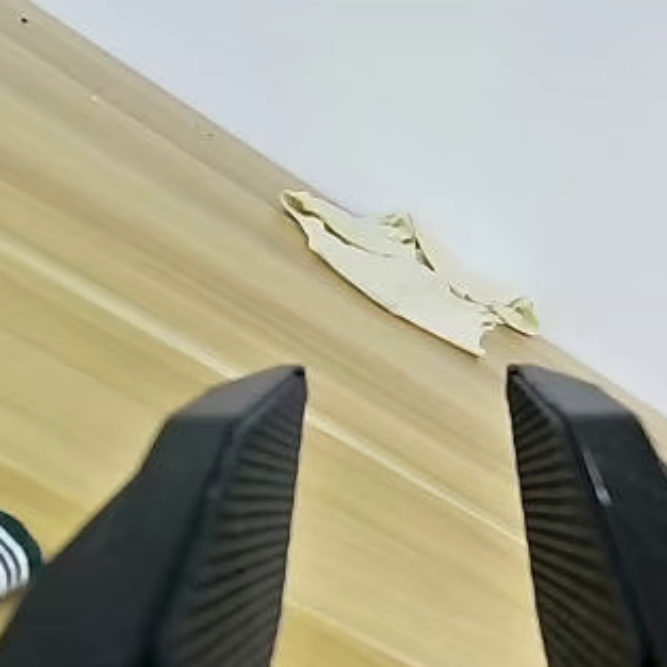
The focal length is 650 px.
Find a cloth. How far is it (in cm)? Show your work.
Position in the image: (384, 256)
Opposite edges: (299, 192), (490, 328)
Apparent size = sqrt((490 - 299)^2 + (328 - 192)^2) = 234 px
Real size: about 21.7 cm
Distance from the camera = focal length * real size / apparent size = 650 * 21.7 / 234 = 60.3 cm
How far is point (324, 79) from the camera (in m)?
0.564
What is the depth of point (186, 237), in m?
0.394
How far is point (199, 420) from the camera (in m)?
0.073
